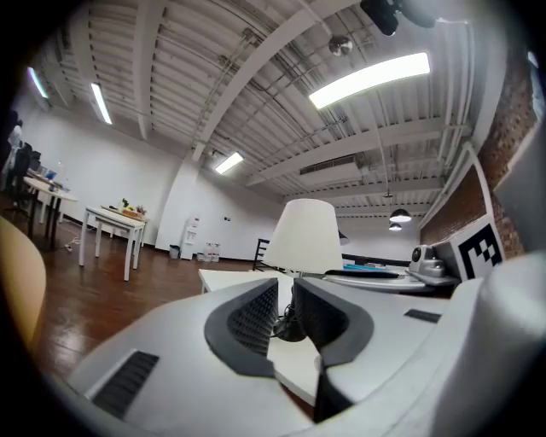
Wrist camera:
Compared with the lamp at (306, 240), the surface at (288, 96) is farther from the lens by 1.19 metres.
Behind the surface at (264, 130), at a greater camera distance, sits the surface at (397, 178), by 0.38 metres.
The distance from the lamp at (306, 240) to the surface at (299, 205) is 0.09 metres.
Weighing the surface at (178, 290) against the surface at (299, 205) for camera distance, the nearer is the surface at (299, 205).
A straight line from the surface at (264, 130) to the surface at (397, 178) would be 3.31 metres long.
Between the surface at (270, 191) and the surface at (171, 259), the greater distance from the camera belongs to the surface at (270, 191).
